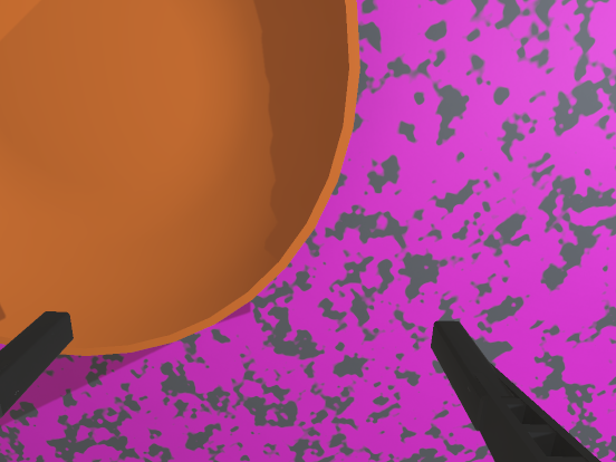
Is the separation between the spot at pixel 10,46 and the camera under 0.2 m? yep
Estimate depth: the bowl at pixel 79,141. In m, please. 0.158
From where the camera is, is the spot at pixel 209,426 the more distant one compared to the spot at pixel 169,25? yep
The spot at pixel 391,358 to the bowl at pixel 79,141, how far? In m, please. 0.154
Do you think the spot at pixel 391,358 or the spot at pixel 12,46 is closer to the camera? spot at pixel 12,46
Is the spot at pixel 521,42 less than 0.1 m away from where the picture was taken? nope
